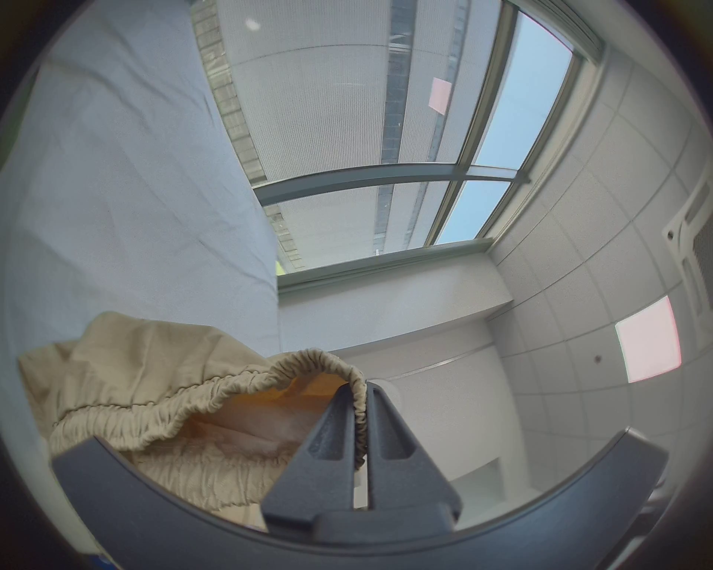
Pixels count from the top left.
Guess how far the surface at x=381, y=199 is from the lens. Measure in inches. About 59.2in.
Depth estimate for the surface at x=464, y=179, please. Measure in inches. About 53.6in.
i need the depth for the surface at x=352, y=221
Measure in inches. About 64.9in.
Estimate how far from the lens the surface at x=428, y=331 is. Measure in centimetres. About 215.5cm.
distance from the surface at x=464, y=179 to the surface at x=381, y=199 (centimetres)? About 74.1cm.
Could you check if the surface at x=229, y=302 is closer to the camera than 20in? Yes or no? No.
